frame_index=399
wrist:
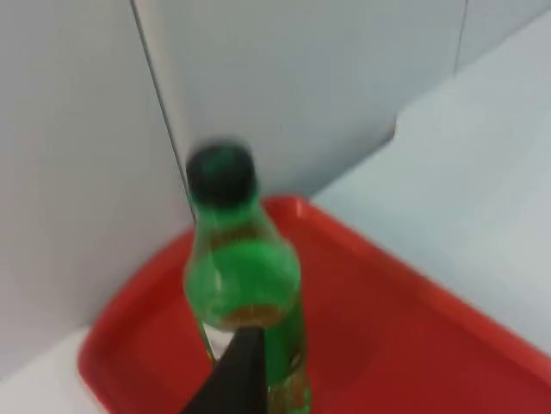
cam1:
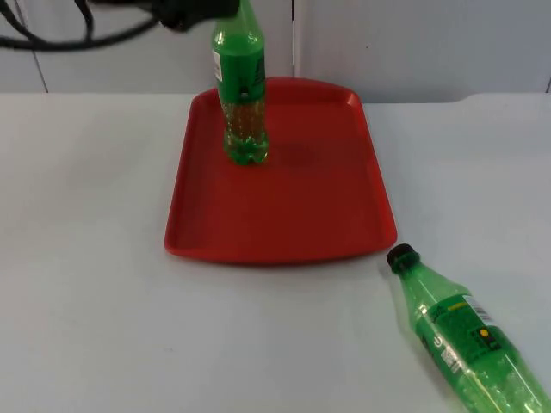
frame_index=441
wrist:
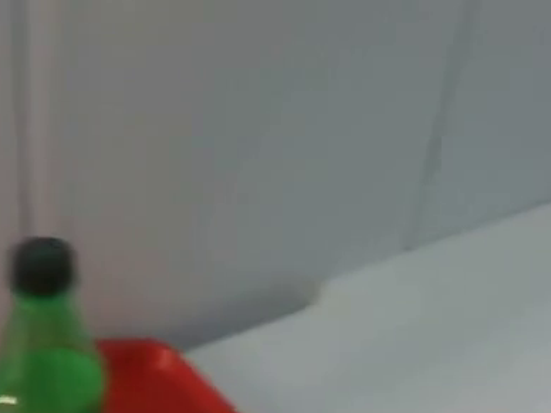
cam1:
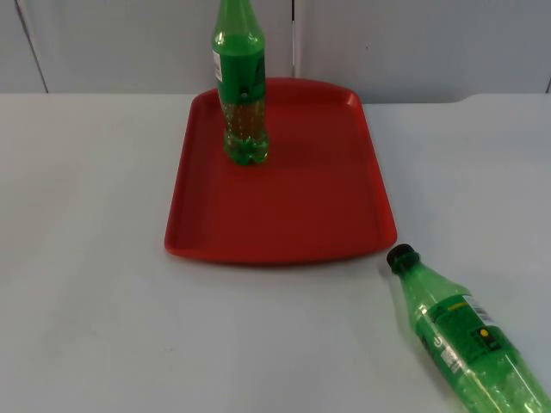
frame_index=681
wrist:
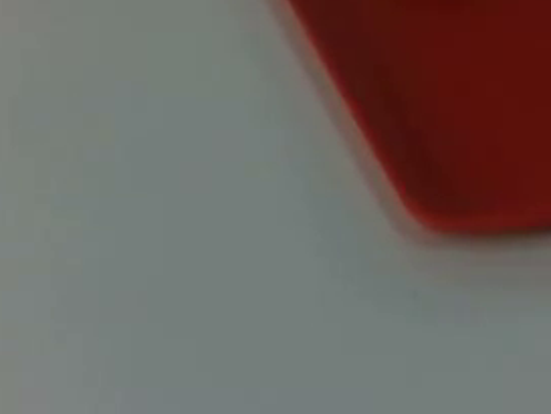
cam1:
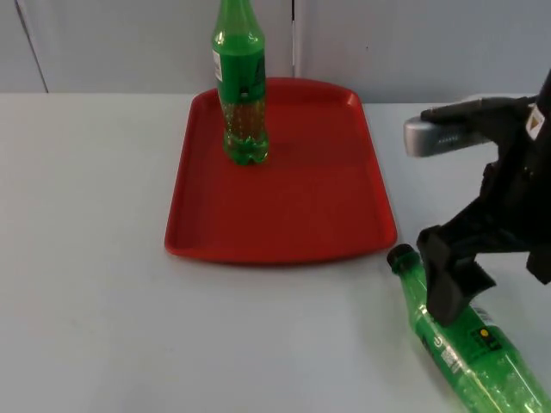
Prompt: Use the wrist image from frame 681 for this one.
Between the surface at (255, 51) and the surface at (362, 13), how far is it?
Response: 58 mm.

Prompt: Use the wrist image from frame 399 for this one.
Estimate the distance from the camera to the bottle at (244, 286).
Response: 264 mm.

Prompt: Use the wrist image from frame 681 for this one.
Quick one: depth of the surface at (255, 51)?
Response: 606 mm.

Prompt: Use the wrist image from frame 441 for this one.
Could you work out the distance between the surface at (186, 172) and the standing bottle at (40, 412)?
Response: 254 mm.

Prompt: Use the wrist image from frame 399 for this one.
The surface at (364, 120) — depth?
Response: 581 mm.

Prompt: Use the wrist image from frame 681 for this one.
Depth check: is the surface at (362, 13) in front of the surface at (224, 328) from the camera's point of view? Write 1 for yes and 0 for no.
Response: 0

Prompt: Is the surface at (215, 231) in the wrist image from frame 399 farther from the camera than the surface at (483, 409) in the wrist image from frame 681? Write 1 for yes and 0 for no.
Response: 0

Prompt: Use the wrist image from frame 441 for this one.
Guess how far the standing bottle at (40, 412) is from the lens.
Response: 425 mm.

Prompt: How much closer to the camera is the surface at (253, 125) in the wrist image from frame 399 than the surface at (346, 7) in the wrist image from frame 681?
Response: 170 mm.

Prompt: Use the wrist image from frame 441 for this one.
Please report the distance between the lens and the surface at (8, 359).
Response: 426 mm.

